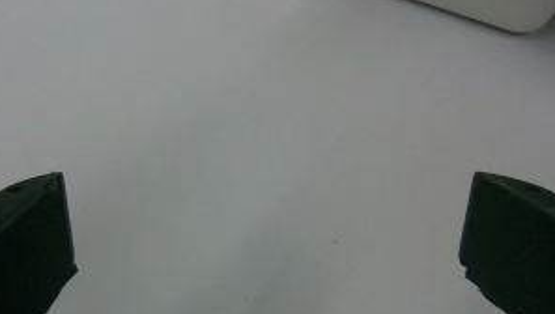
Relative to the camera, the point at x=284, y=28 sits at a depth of 0.31m.
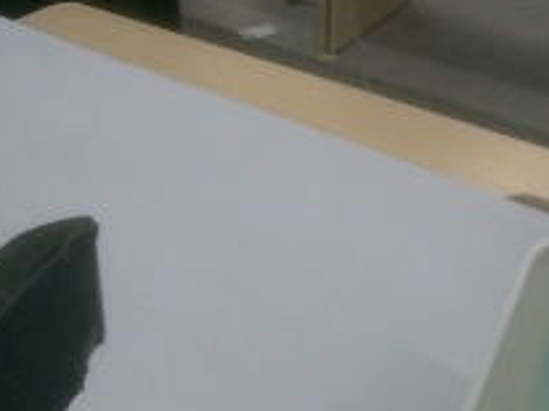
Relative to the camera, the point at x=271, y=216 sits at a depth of 0.35m.
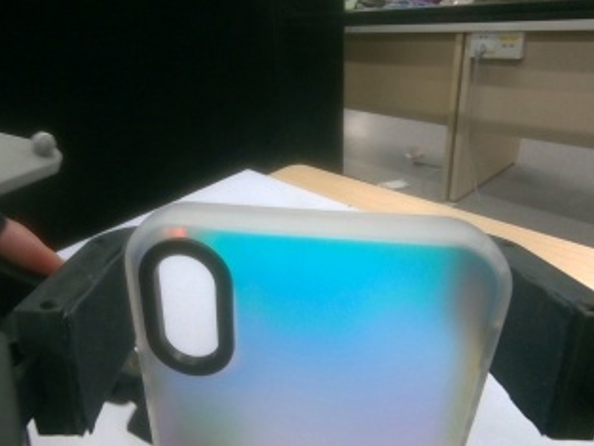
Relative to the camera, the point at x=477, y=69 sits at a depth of 1.54m.
